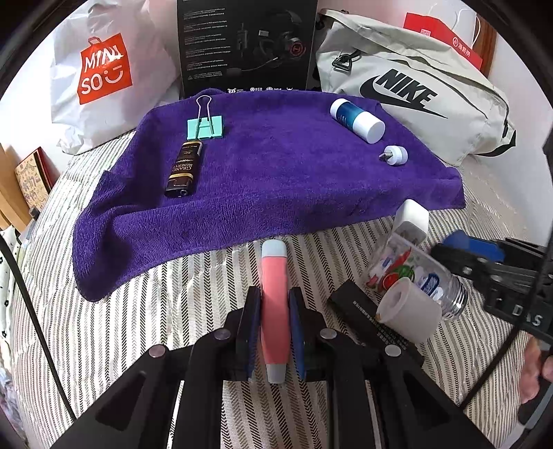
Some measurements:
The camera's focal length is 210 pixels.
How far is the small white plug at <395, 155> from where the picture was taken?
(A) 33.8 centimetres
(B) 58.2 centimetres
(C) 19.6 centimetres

C

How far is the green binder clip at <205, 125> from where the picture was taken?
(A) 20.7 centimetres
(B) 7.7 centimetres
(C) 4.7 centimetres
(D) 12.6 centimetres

A

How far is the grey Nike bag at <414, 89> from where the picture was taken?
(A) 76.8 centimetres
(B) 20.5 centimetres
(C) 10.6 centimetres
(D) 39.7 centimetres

B

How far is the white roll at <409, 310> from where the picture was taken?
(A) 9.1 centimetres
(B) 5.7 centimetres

A

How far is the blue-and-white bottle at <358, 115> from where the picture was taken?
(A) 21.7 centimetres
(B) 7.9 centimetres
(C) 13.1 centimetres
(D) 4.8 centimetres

A

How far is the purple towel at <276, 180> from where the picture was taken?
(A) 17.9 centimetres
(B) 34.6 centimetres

A

